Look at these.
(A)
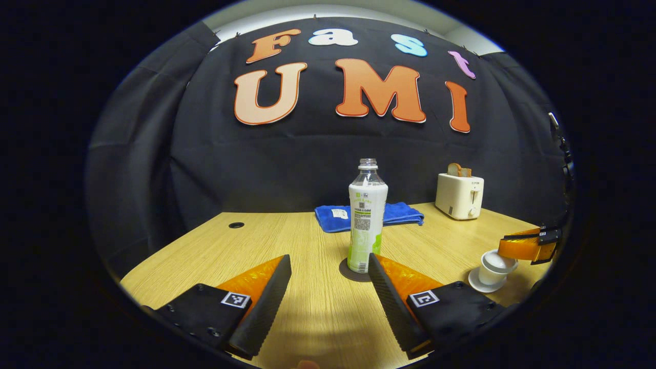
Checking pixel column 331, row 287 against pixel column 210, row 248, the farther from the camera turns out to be pixel column 210, row 248.
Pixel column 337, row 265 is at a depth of 24.9cm.
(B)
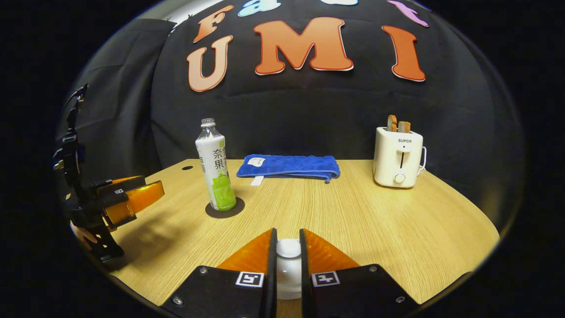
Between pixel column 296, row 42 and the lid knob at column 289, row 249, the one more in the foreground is the lid knob at column 289, row 249.
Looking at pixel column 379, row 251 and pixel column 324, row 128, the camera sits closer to pixel column 379, row 251.
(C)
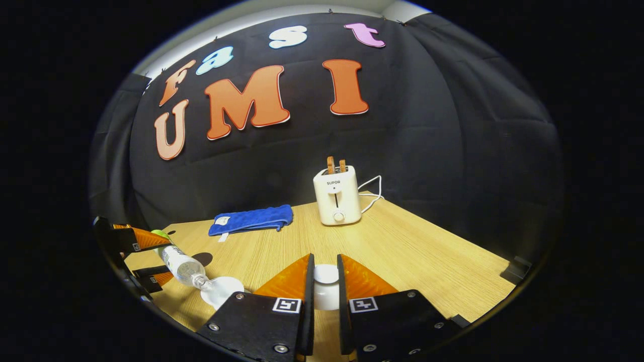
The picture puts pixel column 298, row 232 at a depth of 44.7cm.
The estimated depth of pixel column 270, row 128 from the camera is 56.8cm.
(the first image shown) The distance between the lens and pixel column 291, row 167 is 52.5cm.
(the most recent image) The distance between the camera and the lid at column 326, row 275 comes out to 11.7cm.
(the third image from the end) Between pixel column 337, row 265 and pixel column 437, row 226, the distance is 30.3cm.
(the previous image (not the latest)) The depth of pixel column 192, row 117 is 65.9cm.
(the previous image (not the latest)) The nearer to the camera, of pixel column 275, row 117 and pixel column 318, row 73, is pixel column 318, row 73.
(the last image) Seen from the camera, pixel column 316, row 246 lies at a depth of 36.0cm.
